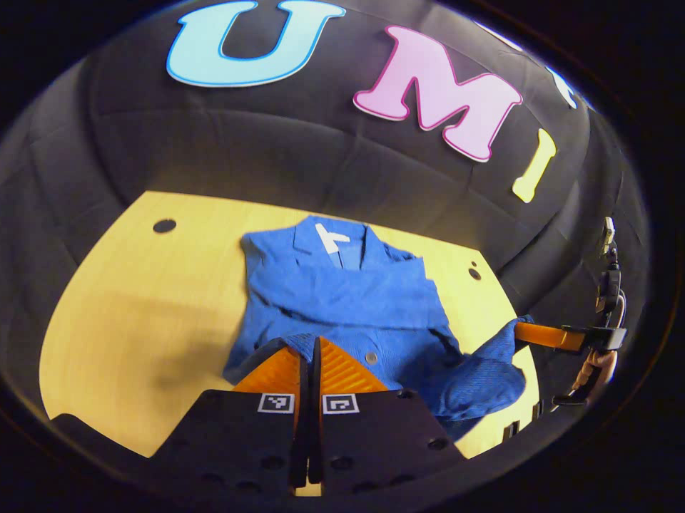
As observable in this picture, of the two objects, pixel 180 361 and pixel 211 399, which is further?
pixel 180 361

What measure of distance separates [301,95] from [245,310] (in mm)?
440

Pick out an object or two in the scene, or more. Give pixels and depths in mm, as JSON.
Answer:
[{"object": "blue garment", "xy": [352, 299], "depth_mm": 352}]

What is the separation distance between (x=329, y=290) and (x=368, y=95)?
0.420m

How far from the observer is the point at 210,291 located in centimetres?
29.2

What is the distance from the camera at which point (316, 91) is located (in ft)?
1.056

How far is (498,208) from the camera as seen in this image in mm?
619

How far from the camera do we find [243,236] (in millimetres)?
374

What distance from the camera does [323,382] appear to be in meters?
0.087

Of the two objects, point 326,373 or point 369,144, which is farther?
point 369,144

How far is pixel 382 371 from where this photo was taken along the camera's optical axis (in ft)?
0.935

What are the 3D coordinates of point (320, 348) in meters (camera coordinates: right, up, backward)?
(-0.012, -0.060, -0.122)

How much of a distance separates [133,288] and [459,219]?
0.827 m

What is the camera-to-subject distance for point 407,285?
42.7 cm

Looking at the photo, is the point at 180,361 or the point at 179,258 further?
the point at 179,258

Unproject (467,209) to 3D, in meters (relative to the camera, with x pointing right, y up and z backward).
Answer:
(0.391, 0.162, -0.617)

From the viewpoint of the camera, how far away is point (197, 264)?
0.318 meters

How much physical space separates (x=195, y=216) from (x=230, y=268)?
0.191m
